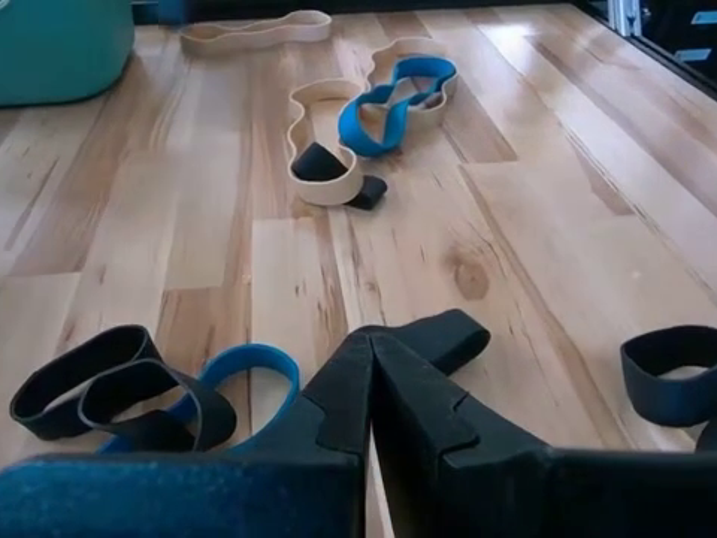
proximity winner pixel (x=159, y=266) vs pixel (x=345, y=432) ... pixel (x=345, y=432)
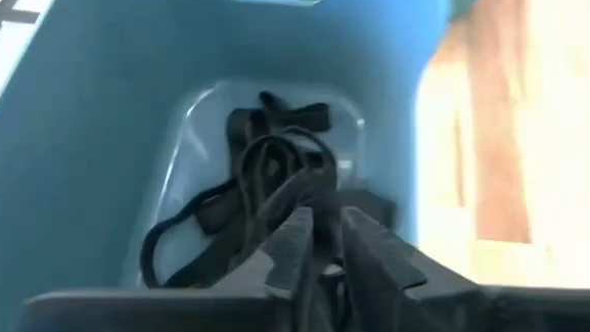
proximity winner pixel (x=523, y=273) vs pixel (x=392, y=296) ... pixel (x=392, y=296)
